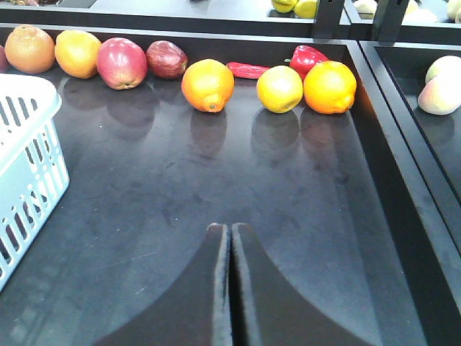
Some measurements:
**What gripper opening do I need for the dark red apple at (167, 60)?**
The span of the dark red apple at (167, 60) from edge to edge is 3.2 in.

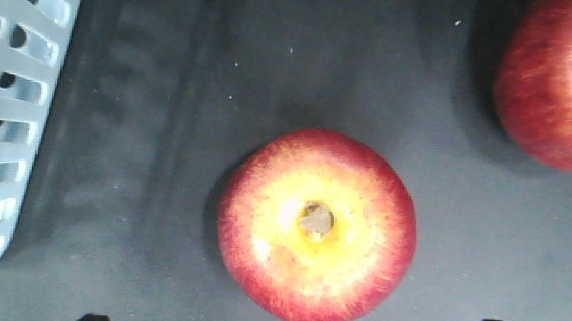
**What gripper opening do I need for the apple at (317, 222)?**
The span of the apple at (317, 222) from edge to edge is 3.0 in.

